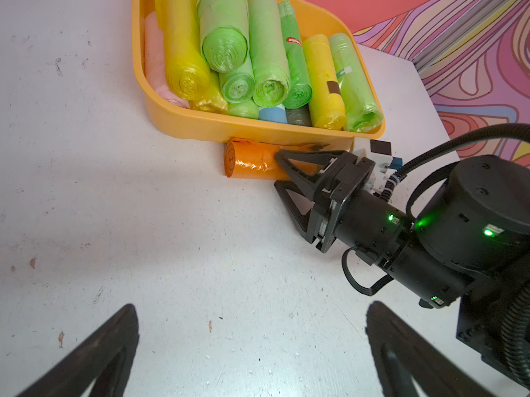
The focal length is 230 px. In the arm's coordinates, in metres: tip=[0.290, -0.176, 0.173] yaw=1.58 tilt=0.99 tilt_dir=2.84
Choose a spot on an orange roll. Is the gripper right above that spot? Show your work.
Orange roll: at (249, 162)
Spot straight below the gripper: (181, 311)
Offset right in the picture: about 0.053 m
Offset up in the picture: about 0.148 m
Picture right, in the arm's axes = (cos(yaw), sin(yaw)) = (cos(1.58), sin(1.58)) = (-0.009, 1.000)
Picture up, in the arm's axes = (-sin(yaw), cos(yaw)) = (-1.000, -0.009)
Move = offset right * picture right + offset up * picture up = 0.053 * (-0.009, 1.000) + 0.148 * (-1.000, -0.009) = (-0.148, 0.052) m
New position = tip + move = (0.290, -0.176) + (-0.148, 0.052) = (0.142, -0.124) m
Distance to move = sqrt((-0.148)^2 + 0.052^2) = 0.157 m
Lined up (within 0.02 m)? 0.157 >= 0.02, so no
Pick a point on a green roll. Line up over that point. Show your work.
Green roll: at (364, 116)
Spot straight below the gripper: (181, 311)
Offset right in the picture: about 0.199 m
Offset up in the picture: about 0.220 m
Picture right, in the arm's axes = (cos(yaw), sin(yaw)) = (cos(1.58), sin(1.58)) = (-0.009, 1.000)
Picture up, in the arm's axes = (-sin(yaw), cos(yaw)) = (-1.000, -0.009)
Move = offset right * picture right + offset up * picture up = 0.199 * (-0.009, 1.000) + 0.220 * (-1.000, -0.009) = (-0.222, 0.197) m
New position = tip + move = (0.290, -0.176) + (-0.222, 0.197) = (0.068, 0.021) m
Distance to move = sqrt((-0.222)^2 + 0.197^2) = 0.297 m
Already lined up (within 0.02 m)? 0.297 >= 0.02, so no
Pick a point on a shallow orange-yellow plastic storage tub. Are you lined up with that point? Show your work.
Shallow orange-yellow plastic storage tub: at (183, 123)
Spot straight below the gripper: (181, 311)
Offset right in the picture: about -0.029 m
Offset up in the picture: about 0.161 m
Picture right, in the arm's axes = (cos(yaw), sin(yaw)) = (cos(1.58), sin(1.58)) = (-0.009, 1.000)
Picture up, in the arm's axes = (-sin(yaw), cos(yaw)) = (-1.000, -0.009)
Move = offset right * picture right + offset up * picture up = -0.029 * (-0.009, 1.000) + 0.161 * (-1.000, -0.009) = (-0.161, -0.030) m
New position = tip + move = (0.290, -0.176) + (-0.161, -0.030) = (0.129, -0.206) m
Distance to move = sqrt((-0.161)^2 + (-0.030)^2) = 0.164 m
Lined up (within 0.02 m)? 0.164 >= 0.02, so no
